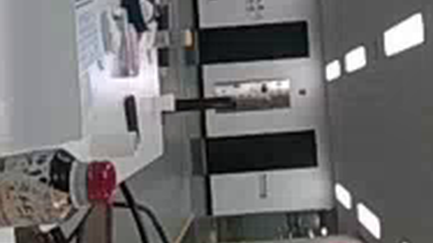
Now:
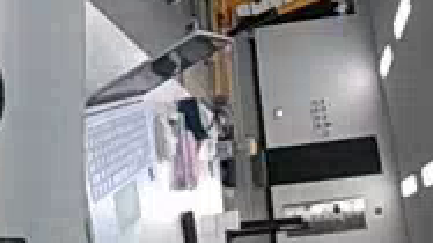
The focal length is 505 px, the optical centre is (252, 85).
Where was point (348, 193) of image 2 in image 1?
[276, 74]
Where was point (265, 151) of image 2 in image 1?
[198, 30]
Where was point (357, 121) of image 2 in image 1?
[290, 6]
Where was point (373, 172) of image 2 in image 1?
[301, 56]
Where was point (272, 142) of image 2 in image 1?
[205, 22]
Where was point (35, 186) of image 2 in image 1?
[41, 96]
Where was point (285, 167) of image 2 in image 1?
[217, 47]
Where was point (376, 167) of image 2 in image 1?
[303, 51]
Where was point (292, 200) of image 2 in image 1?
[223, 78]
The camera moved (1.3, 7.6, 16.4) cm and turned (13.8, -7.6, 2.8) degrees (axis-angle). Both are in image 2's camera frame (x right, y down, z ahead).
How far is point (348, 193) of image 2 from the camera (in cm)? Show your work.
In image 1: (276, 74)
Lens distortion: small
With the camera's turn undone = (276, 74) rotated by (-13.8, 7.6, -2.8) degrees = (348, 195)
Parallax in y = 195 - 193 = 2 px, too small to triangulate
Estimated depth ~ 766.6 cm
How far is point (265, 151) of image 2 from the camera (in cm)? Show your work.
In image 1: (198, 30)
Lens distortion: small
With the camera's turn undone = (198, 30) rotated by (-13.8, 7.6, -2.8) degrees = (266, 153)
Parallax in y = 153 - 151 = 2 px, too small to triangulate
Estimated depth ~ 776.4 cm
